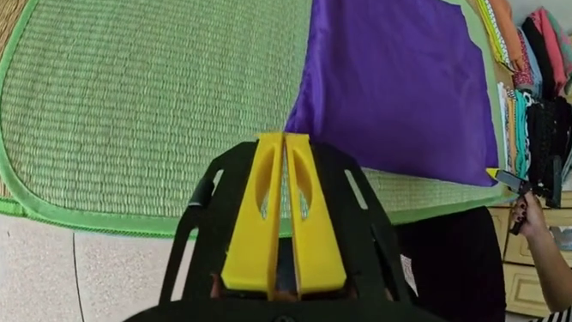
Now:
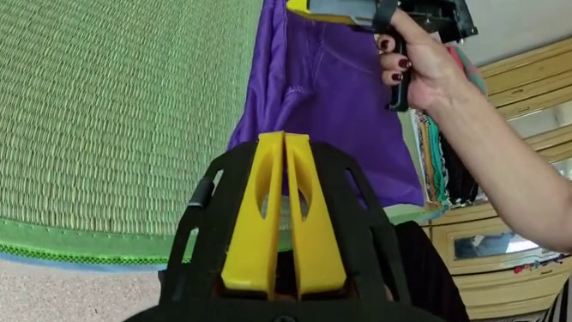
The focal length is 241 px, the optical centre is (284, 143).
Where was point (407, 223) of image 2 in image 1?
[478, 209]
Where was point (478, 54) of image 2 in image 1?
[570, 20]
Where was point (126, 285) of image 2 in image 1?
hidden
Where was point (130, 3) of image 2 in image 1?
[209, 19]
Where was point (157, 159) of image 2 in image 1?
hidden
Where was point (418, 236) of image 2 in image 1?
[485, 223]
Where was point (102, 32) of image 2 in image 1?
[190, 50]
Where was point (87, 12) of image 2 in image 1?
[174, 35]
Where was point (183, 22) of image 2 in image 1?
[257, 27]
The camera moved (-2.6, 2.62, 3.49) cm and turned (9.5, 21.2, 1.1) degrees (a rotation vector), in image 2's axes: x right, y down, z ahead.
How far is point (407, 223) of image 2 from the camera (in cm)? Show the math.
Same point in image 1: (478, 209)
Lens distortion: too large to triangulate
Estimated depth ≈ 50.6 cm
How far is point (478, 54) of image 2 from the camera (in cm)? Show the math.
Same point in image 1: (570, 20)
Lens distortion: too large to triangulate
Estimated depth ≈ 127.7 cm
